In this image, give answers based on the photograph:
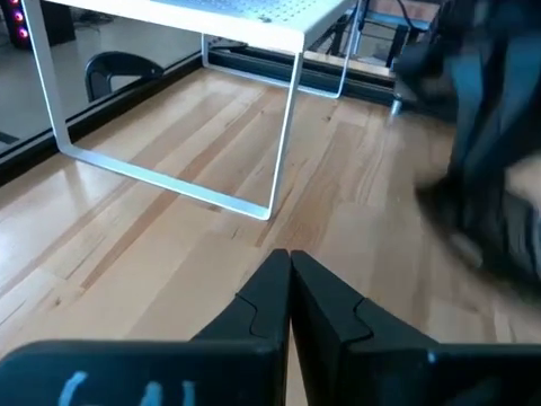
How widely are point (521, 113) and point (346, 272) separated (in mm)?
153

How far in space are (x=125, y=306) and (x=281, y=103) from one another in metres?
0.364

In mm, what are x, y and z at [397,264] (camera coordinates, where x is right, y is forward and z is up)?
(101, 294, -49)

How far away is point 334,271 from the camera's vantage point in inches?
11.07

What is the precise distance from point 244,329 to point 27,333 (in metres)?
0.216

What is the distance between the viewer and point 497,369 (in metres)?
0.036

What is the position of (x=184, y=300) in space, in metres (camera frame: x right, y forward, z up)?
(-0.058, 0.244, -0.066)

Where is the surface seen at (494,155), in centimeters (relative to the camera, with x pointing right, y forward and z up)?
(11.6, 19.1, 2.5)

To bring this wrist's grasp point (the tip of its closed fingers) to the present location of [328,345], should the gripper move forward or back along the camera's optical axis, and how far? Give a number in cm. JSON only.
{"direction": "back", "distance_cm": 4.3}

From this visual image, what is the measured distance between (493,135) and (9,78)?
3.177 meters

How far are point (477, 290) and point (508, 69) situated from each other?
17.2cm

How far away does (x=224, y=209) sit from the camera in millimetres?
323

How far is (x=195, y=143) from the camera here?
1.329ft

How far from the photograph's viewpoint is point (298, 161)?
39.8cm

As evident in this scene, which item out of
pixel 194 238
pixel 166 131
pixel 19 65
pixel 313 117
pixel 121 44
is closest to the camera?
pixel 194 238

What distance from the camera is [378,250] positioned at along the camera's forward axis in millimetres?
303

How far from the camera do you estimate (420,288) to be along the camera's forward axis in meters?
0.278

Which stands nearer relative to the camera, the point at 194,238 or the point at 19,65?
the point at 194,238

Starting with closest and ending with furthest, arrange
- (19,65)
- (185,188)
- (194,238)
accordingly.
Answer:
(194,238) < (185,188) < (19,65)

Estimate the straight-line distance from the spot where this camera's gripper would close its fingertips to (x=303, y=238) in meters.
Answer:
0.197

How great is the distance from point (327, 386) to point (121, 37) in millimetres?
3958

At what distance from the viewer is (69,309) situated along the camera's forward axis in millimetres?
228

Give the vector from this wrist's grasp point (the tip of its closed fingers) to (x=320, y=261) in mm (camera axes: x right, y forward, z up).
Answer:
(32, 178, -26)

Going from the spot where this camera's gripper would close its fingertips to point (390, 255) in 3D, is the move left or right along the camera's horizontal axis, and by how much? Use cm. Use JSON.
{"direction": "right", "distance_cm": 9.1}

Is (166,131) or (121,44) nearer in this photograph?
(166,131)

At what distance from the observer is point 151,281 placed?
0.253 m

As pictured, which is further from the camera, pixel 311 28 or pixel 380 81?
pixel 380 81
